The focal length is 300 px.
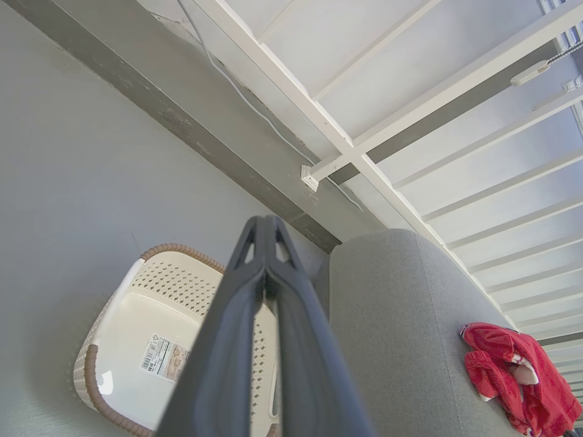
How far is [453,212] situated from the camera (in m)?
1.033

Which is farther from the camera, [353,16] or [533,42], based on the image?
[353,16]

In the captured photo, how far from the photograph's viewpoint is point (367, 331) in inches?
23.22

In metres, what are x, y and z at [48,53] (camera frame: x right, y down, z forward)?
(-0.480, -0.330, 0.505)

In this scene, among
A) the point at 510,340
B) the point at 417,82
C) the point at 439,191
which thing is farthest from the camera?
the point at 439,191

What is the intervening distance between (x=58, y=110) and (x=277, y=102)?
0.668 metres

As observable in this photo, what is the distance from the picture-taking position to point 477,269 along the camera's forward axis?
49.83 inches

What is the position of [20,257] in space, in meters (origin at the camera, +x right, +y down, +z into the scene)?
(-0.377, 0.056, 0.362)

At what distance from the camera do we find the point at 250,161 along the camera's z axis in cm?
75.3

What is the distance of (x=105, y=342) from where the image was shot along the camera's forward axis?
404 mm

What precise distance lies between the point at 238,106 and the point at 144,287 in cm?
57.1

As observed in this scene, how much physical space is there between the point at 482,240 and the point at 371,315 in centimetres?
79.4

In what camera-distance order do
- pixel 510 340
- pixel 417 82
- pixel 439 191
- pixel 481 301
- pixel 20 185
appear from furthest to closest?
pixel 439 191, pixel 417 82, pixel 481 301, pixel 510 340, pixel 20 185

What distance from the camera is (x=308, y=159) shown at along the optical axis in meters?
1.008

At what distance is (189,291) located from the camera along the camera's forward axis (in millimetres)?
484

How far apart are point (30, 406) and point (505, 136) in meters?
1.092

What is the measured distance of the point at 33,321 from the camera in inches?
13.72

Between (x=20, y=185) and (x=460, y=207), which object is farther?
(x=460, y=207)

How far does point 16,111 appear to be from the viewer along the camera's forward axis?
0.424 metres

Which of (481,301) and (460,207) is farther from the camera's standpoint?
(460,207)

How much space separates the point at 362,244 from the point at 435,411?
0.358m

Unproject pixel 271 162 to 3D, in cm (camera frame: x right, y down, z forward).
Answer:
(-5.7, -15.7, 82.7)

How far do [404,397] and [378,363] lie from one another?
6.4 cm
